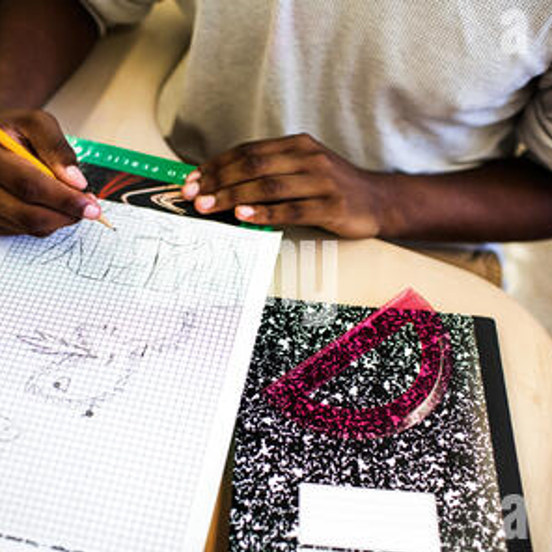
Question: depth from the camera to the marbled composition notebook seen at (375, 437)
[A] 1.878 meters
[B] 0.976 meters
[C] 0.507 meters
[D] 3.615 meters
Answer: C

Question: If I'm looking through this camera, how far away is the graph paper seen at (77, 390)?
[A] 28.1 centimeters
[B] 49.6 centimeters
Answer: B

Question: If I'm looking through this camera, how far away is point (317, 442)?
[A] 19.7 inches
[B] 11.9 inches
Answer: A

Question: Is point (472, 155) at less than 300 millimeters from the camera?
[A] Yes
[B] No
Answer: B

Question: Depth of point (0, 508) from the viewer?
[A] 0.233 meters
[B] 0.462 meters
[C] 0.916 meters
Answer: B

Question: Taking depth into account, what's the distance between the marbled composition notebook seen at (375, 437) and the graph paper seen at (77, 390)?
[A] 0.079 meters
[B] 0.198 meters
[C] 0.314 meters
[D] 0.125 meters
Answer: B

